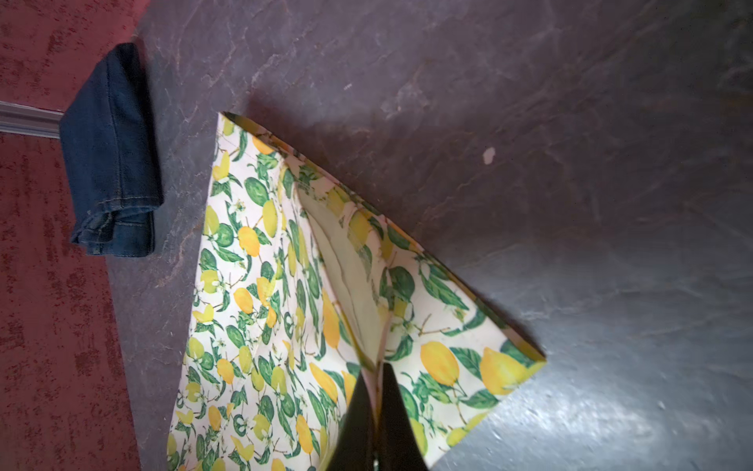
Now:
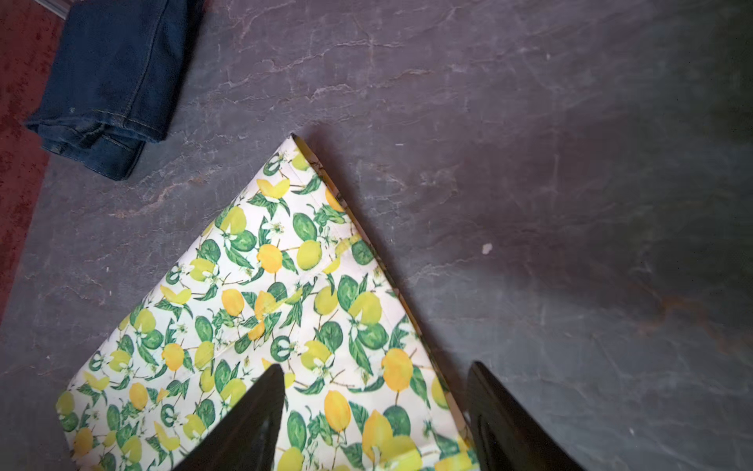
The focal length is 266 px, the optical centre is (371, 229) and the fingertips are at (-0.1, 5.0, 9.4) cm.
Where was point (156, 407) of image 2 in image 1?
[229, 421]
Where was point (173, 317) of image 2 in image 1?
[211, 335]
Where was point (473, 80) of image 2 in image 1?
out of view
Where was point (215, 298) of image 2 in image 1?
[231, 303]
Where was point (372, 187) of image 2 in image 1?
[339, 150]
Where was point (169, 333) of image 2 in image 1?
[214, 351]
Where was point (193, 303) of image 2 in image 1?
[218, 316]
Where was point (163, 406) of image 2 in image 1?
[234, 419]
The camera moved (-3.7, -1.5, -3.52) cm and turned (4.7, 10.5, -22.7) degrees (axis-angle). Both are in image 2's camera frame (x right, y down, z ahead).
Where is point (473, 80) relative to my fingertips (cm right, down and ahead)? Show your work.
Same point in image 1: out of view, so can't triangulate
Depth by eye ~ 19.7 cm
Right of the camera ~ 7.6 cm
Down from the camera ~ -10.4 cm
From the fingertips = (right, down, depth) - fingertips = (7.6, -10.4, 19.7) - (-0.1, 5.0, 9.4) = (7.7, -15.4, 10.3) cm
If I closed now, would that point be between the fingertips? no
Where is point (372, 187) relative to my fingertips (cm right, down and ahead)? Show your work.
Same point in image 1: (339, 150)
Lens distortion: small
With the camera's turn undone = (339, 150) rotated by (-4.7, -10.5, 22.7) degrees = (320, 155)
Disparity in x = 320 - 372 = -52 px
Pixels from centre = 320 - 371 = -51 px
Depth = (focal length * move right - pixels from centre * move ahead) / disparity = (266 * (-3.7) - (-51) * (-3.52)) / (-52) = (-984.2 - 179.52) / (-52) = -1163.72 / (-52) = 22.4 cm
Right of the camera ~ 0.1 cm
Down from the camera ~ -3.3 cm
From the fingertips = (right, down, depth) - fingertips = (0.1, -3.3, 22.4) - (-0.1, 5.0, 9.4) = (0.2, -8.3, 13.0) cm
If I closed now, would that point be between the fingertips? no
